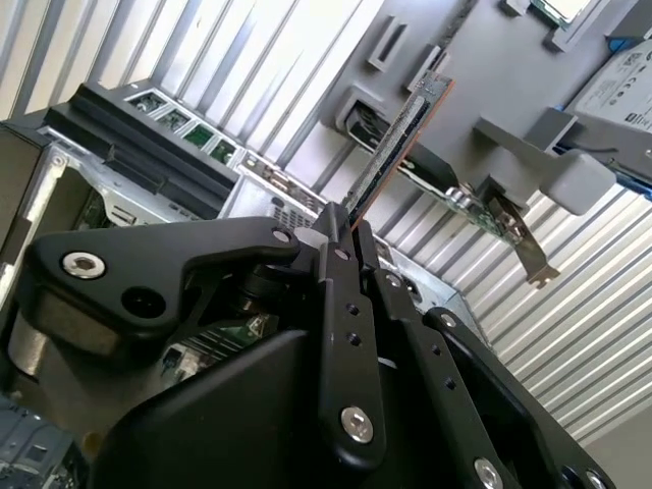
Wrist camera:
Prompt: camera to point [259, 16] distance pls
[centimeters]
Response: 29.9 centimeters.

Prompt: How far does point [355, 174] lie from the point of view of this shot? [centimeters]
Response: 36.0 centimeters.

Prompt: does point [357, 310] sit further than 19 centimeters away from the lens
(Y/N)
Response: N

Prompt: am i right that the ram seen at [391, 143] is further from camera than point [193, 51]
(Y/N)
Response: N

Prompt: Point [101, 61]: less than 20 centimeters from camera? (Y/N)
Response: N

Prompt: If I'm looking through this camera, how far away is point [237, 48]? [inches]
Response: 12.2 inches or so.

